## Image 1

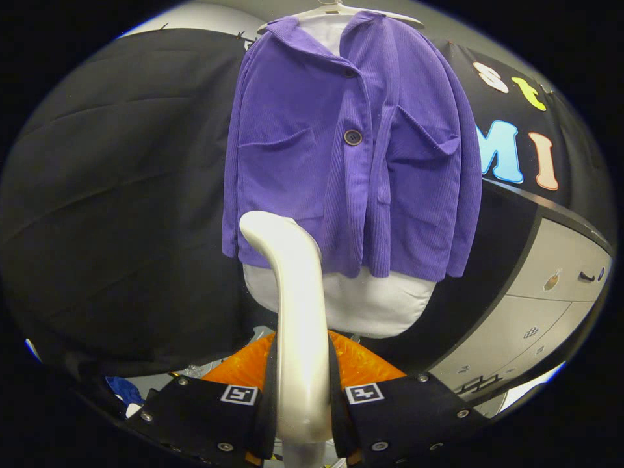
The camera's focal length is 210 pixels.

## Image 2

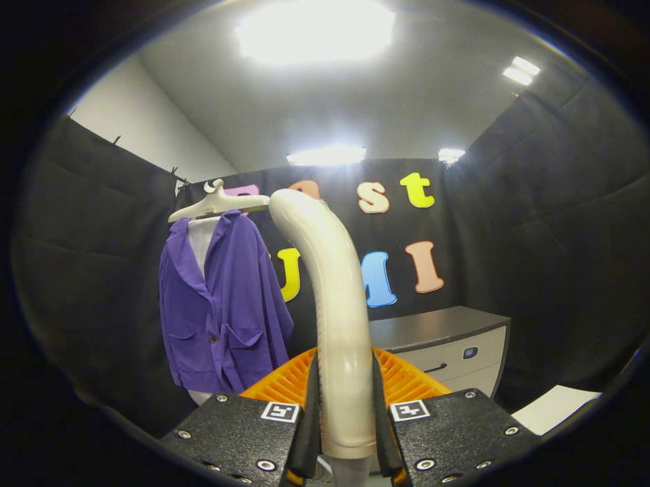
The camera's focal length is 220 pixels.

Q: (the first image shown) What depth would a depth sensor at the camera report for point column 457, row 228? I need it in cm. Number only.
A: 23.3
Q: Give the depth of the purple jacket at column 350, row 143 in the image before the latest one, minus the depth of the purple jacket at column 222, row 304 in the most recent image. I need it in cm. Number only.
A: -28.0
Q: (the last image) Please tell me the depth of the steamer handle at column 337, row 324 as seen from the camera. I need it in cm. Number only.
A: 11.3
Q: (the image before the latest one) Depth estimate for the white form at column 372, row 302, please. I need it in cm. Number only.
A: 25.5
